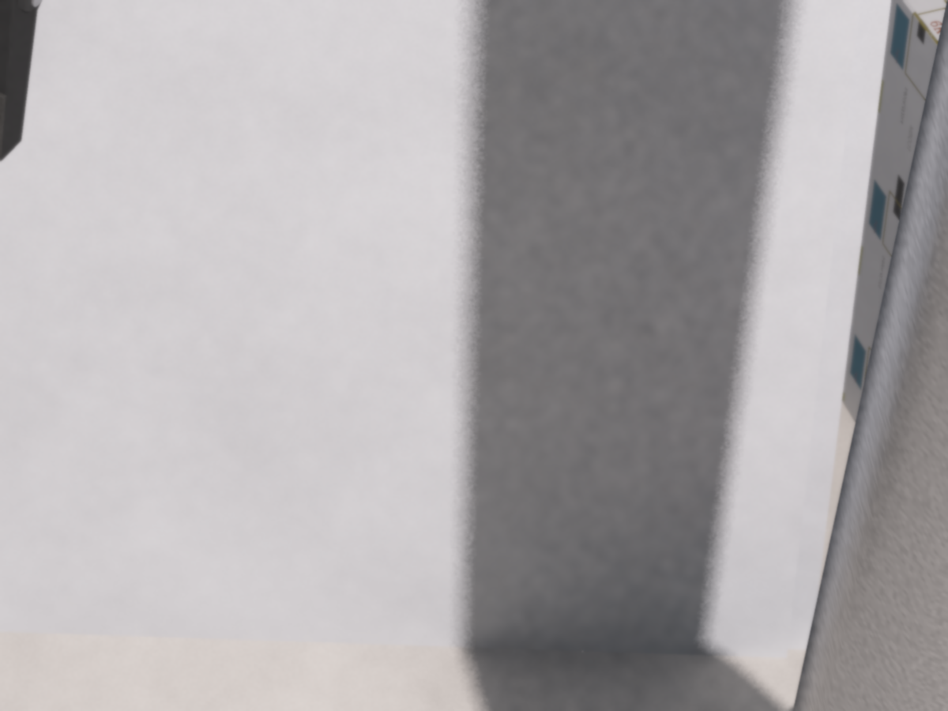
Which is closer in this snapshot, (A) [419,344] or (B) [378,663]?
(A) [419,344]

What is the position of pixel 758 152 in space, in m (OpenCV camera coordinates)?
(0.073, -0.052, 0.615)

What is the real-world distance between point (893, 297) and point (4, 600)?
19.00 inches

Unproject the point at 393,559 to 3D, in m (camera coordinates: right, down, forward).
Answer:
(-0.025, 0.063, 0.740)

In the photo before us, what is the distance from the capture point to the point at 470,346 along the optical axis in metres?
0.671

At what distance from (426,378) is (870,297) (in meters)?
0.183

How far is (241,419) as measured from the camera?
69.9 centimetres

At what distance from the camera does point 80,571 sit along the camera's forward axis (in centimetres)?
75.4

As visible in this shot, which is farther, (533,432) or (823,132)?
(533,432)

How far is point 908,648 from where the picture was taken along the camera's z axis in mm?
369

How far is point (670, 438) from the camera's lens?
69.3 centimetres

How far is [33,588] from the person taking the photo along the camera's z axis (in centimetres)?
76.2

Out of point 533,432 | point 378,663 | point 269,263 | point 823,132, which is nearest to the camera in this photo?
point 823,132

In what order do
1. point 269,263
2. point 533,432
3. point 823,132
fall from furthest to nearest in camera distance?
1. point 533,432
2. point 269,263
3. point 823,132

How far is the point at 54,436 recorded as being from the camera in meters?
0.709

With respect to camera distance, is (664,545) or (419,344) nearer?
(419,344)

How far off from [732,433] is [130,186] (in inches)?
7.34

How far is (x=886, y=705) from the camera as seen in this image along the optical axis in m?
0.382

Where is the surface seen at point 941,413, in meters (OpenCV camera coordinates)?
(0.065, 0.008, 0.334)

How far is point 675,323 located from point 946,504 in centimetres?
31.9

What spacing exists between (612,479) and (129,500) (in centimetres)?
14.7

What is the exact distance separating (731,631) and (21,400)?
0.762 ft

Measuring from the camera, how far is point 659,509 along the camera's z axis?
71.6 centimetres
